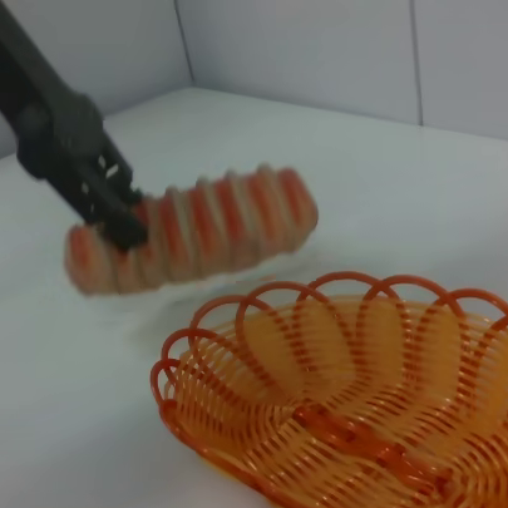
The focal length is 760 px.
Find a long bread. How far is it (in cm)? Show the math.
Location: (196, 226)
Edges: (64, 260), (315, 204)
Size in the image = sqrt((315 - 64)^2 + (260 - 204)^2) = 257 px
True size ≈ 15.1 cm
Distance = focal length * true size / size in the image = 760 * 15.1 / 257 = 44.7 cm
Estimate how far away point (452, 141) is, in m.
0.63
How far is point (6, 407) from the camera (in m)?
0.45
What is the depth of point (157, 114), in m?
0.94
